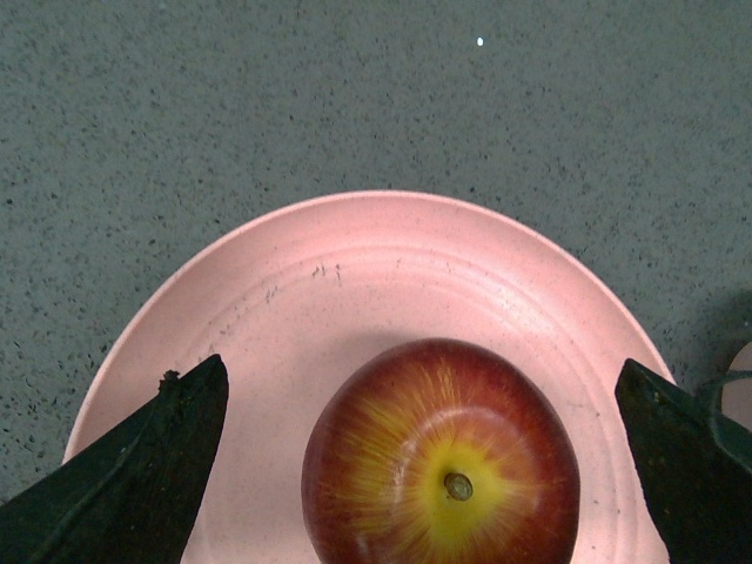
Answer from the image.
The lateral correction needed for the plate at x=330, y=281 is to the left.
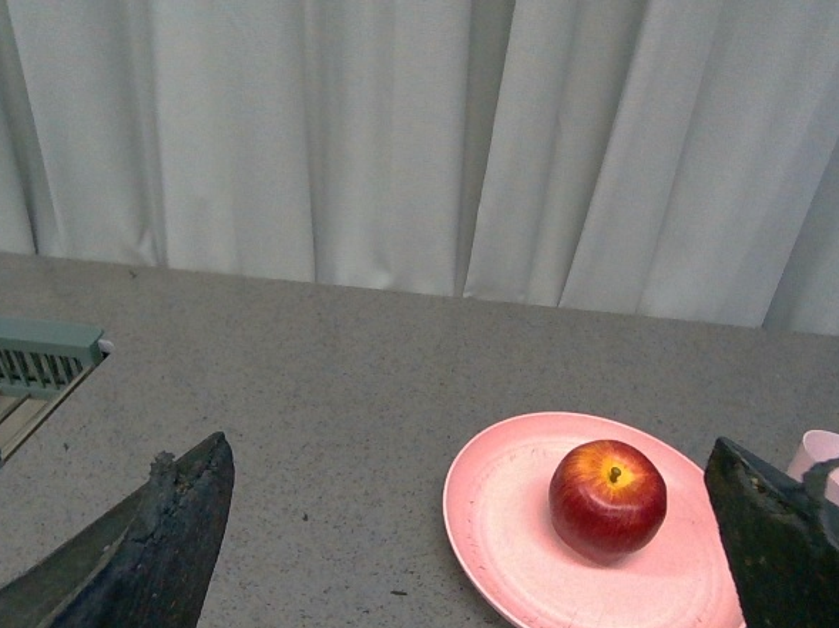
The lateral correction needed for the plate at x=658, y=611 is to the right.
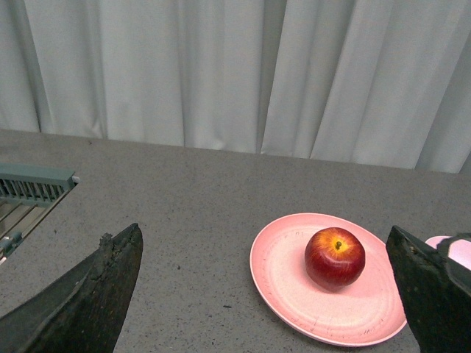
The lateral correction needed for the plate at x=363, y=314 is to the right.
